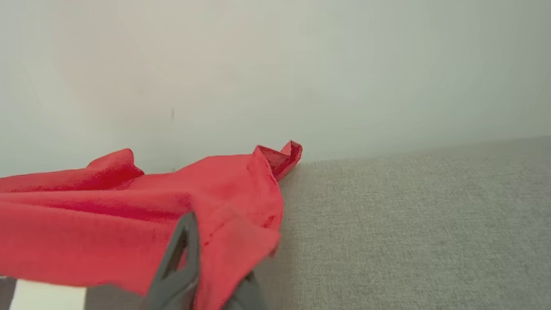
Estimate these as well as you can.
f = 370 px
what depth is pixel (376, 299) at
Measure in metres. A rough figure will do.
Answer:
0.22m
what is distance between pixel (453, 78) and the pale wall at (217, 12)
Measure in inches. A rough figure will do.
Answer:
11in
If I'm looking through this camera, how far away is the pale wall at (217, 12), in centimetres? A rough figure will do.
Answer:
42cm
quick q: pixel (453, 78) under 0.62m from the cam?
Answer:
Yep
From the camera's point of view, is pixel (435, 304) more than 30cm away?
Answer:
Nope
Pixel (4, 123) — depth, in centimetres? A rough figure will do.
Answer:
49cm
